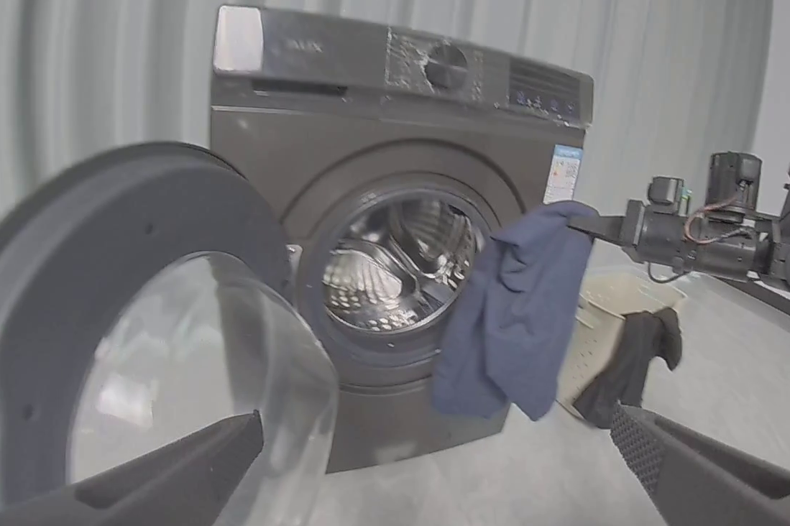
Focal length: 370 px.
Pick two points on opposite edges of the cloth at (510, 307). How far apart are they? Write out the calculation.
Real size ≈ 15.2 cm
Edge pixels: (459, 295), (573, 323)
Size in the image = √((573 − 459)² + (323 − 295)²) = 117 px
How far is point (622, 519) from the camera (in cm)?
63.7
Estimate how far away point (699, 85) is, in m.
1.518
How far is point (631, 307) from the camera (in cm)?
115.0
